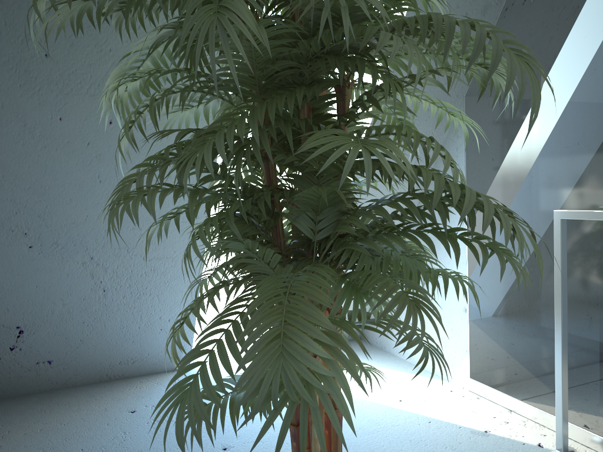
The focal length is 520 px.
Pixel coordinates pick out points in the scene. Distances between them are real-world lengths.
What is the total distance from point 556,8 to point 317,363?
179cm

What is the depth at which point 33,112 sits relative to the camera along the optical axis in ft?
5.73

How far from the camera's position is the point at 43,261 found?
2.14 meters

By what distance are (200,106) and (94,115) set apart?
685 millimetres

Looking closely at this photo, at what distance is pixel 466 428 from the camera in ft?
6.78

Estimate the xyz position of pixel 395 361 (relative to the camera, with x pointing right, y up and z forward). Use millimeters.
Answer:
(522, -754, 2902)

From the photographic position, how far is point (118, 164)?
6.49ft

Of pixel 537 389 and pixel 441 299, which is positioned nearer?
pixel 537 389

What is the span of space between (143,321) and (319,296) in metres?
1.99

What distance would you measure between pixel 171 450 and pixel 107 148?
3.81 ft

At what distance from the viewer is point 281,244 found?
3.71 feet

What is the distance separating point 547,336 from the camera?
79.5 inches

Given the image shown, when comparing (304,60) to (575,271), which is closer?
(304,60)

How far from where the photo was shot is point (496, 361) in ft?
7.48

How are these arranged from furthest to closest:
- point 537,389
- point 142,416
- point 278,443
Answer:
1. point 142,416
2. point 537,389
3. point 278,443

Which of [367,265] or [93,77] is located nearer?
[367,265]

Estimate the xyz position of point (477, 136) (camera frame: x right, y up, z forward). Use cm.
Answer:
(78, 40, 230)

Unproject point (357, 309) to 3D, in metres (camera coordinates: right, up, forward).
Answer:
(0.10, -0.15, 0.95)

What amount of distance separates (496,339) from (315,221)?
1546mm

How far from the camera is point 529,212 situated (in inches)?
81.3

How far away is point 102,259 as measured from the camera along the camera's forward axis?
88.2 inches

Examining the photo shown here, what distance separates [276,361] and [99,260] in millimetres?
1752

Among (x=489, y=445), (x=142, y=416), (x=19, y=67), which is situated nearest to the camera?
(x=19, y=67)
